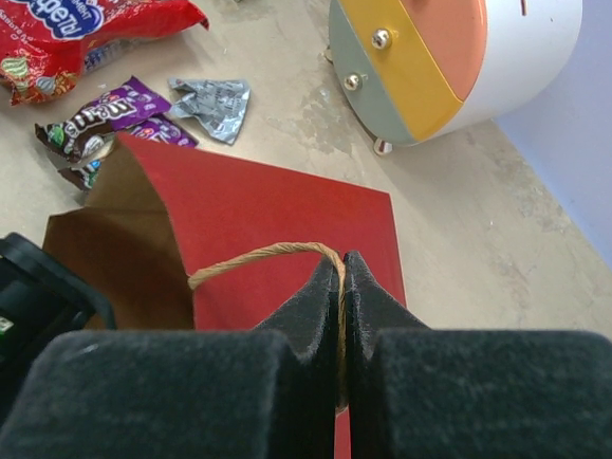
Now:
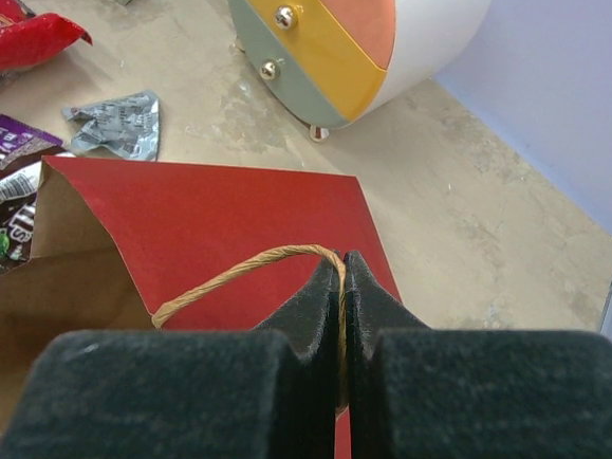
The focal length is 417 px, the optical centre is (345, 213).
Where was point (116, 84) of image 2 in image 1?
[217, 67]
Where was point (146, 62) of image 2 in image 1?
[245, 54]
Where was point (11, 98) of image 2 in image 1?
[129, 62]
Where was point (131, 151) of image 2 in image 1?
[216, 128]
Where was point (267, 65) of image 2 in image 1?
[352, 77]
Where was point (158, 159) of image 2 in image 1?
[235, 141]
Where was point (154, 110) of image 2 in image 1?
[245, 97]
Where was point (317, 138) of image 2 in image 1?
[380, 151]
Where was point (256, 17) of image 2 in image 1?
[352, 34]
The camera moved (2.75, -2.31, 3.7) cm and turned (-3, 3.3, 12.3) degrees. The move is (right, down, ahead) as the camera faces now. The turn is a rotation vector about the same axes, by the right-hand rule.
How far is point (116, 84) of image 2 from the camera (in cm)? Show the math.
Match in image 1: (217, 67)
Lens distortion: small
Corrected for the turn = (217, 67) rotated by (3, -3.3, -12.3) degrees = (156, 73)
Shift in x = 156 − 116 = 40 px
Pixels from centre = 156 − 345 = -189 px
Depth = (focal length × move right − pixels from centre × move ahead) / shift = (417 × 2.75 − (-189) × 3.7) / 40 = (1146.75 − (-699.3)) / 40 = 1846.05 / 40 = 46.2 cm
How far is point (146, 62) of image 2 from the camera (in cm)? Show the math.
Match in image 1: (245, 54)
Lens distortion: small
Corrected for the turn = (245, 54) rotated by (3, -3.3, -12.3) degrees = (182, 54)
Shift in x = 182 − 146 = 36 px
Pixels from centre = 182 − 345 = -163 px
Depth = (focal length × move right − pixels from centre × move ahead) / shift = (417 × 2.75 − (-163) × 3.7) / 36 = (1146.75 − (-603.1)) / 36 = 1749.85 / 36 = 48.6 cm
